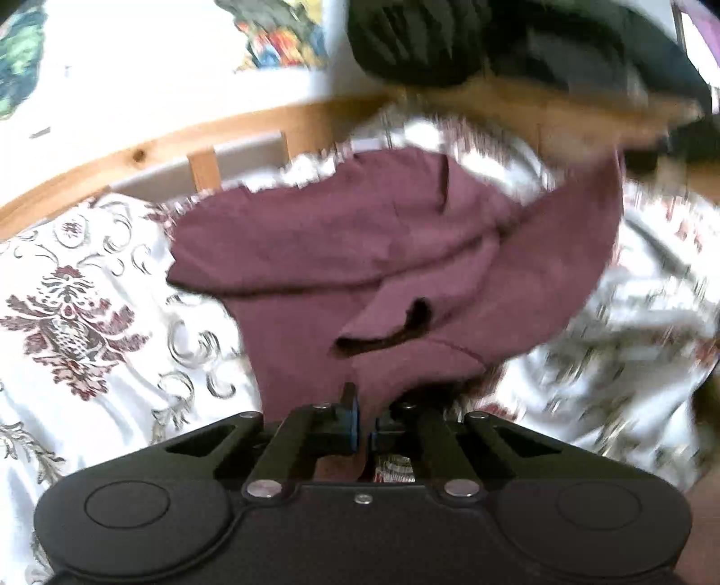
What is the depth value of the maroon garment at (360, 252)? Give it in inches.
Around 13.3 inches.

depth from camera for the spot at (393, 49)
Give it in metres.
0.413 metres or so.

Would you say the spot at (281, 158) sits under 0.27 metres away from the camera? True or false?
false

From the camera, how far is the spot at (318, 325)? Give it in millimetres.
Its depth is about 283 millimetres.

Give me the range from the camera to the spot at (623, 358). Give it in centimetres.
It's roughly 21.5 centimetres from the lens.

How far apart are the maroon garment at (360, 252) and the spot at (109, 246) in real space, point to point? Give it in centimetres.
Somewhere around 33.9 centimetres.

